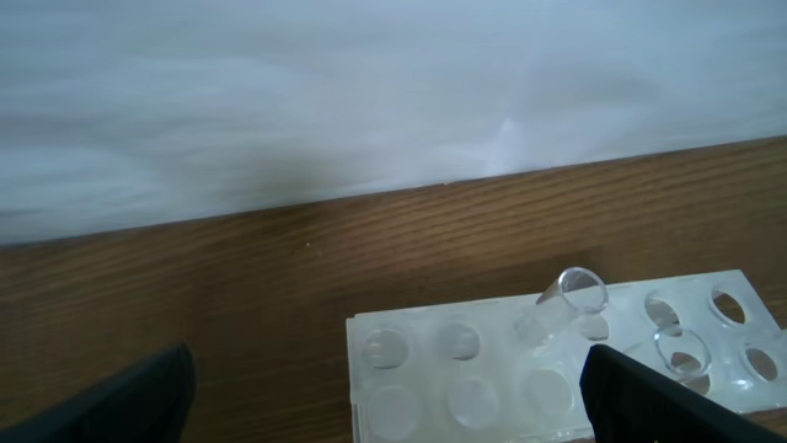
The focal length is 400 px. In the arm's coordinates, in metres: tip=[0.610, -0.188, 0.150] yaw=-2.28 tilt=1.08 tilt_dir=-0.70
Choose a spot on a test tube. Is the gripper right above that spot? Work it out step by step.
Test tube: at (556, 303)
Going straight down, the gripper lands at: (387, 419)
Offset right in the image ≈ 0.069 m
Offset up in the image ≈ 0.044 m
Image right, in the arm's axes = (cos(yaw), sin(yaw)) = (cos(-2.28), sin(-2.28)) = (-0.651, -0.759)
Image up, in the arm's axes = (-sin(yaw), cos(yaw)) = (0.759, -0.651)
Move = offset right · image right + offset up · image up = 0.069 · (-0.651, -0.759) + 0.044 · (0.759, -0.651) = (-0.012, -0.081) m
New position = tip + move = (0.610, -0.188) + (-0.012, -0.081) = (0.598, -0.269) m
Distance to move = √((-0.012)² + (-0.081)²) = 0.082 m
Lined up (within 0.02 m)? 0.082 ≥ 0.02, so no
